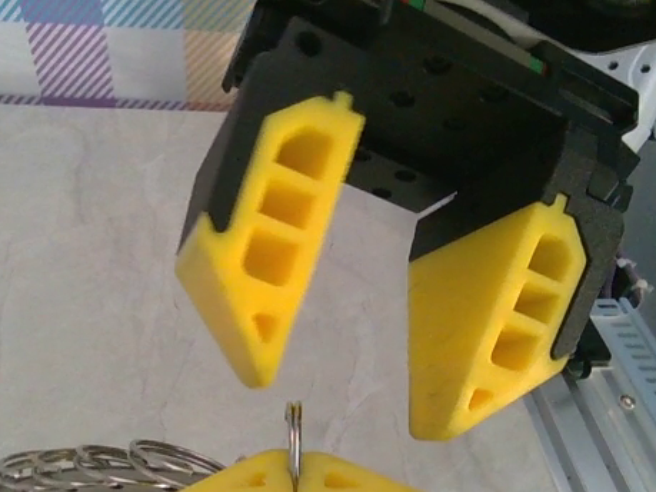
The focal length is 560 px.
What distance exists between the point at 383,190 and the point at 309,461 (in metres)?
0.110

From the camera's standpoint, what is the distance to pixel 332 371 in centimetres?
39.4

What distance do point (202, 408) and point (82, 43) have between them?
48.2 cm

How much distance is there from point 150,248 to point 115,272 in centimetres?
3.9

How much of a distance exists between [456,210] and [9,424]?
312mm

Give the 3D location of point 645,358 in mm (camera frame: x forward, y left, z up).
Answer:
(439, -242, -86)

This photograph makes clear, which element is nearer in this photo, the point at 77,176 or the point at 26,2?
the point at 77,176

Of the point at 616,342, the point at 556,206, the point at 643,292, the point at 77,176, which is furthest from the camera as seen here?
the point at 77,176

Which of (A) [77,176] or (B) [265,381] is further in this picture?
(A) [77,176]

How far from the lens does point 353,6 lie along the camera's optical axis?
0.426 ft

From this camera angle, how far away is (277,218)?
121 millimetres

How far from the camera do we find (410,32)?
0.410 feet

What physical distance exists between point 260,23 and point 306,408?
0.282 meters

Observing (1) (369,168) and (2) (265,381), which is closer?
(2) (265,381)

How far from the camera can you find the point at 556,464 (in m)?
0.361

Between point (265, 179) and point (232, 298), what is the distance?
0.080 feet

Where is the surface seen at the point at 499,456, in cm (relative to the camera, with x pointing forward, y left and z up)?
(36.0, -10.9, -13.5)

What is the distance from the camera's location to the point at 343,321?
1.415 ft

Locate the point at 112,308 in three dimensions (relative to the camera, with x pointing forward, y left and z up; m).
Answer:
(0.412, 0.163, -0.047)

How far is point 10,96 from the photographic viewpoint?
2.183 ft

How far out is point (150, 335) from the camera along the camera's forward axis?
0.398 metres

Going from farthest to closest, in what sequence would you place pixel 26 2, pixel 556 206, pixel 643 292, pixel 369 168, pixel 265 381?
pixel 26 2 > pixel 643 292 > pixel 369 168 > pixel 556 206 > pixel 265 381

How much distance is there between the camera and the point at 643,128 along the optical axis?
14.44 inches
